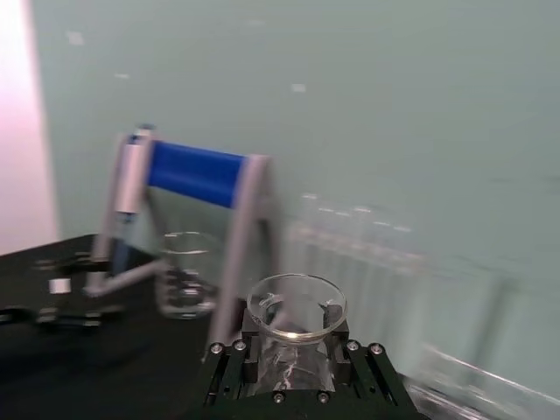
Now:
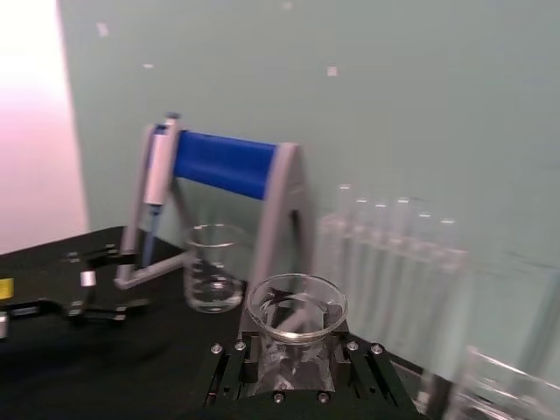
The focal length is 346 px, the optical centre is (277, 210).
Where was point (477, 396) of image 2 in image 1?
[430, 389]
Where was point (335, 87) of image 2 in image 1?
[302, 103]
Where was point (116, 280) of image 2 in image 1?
[86, 288]
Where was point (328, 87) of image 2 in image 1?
[296, 103]
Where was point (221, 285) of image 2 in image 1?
[193, 291]
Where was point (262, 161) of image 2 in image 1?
[231, 171]
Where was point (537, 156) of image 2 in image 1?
[478, 170]
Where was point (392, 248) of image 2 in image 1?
[354, 253]
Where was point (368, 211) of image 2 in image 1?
[332, 219]
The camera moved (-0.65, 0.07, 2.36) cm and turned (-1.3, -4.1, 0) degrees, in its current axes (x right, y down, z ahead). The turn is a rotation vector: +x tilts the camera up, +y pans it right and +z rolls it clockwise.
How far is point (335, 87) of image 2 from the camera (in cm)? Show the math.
Same point in image 1: (302, 103)
Lens distortion: small
Without the rotation = (302, 103) rotated by (1.3, 4.1, 0) degrees = (327, 93)
Disparity in x = 327 - 335 = -8 px, too small to triangulate
Estimated depth: about 43.8 cm
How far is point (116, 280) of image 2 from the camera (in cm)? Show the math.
Same point in image 1: (86, 288)
Lens distortion: small
Without the rotation = (86, 288) rotated by (1.3, 4.1, 0) degrees = (118, 277)
Disparity in y = 277 - 280 = -3 px, too small to triangulate
Estimated depth: about 57.8 cm
